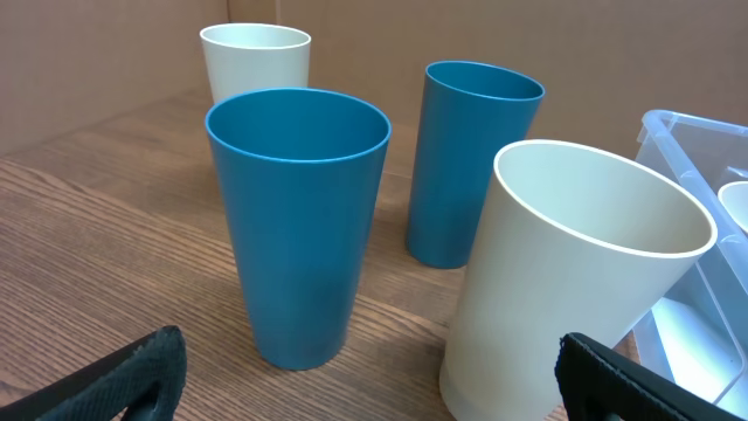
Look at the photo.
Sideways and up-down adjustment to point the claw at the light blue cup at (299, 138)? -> left by 4.7 cm, then up by 0.9 cm
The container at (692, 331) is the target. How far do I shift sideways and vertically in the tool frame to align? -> right by 27.2 cm, then down by 16.1 cm
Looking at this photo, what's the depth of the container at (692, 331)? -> 32.1 cm
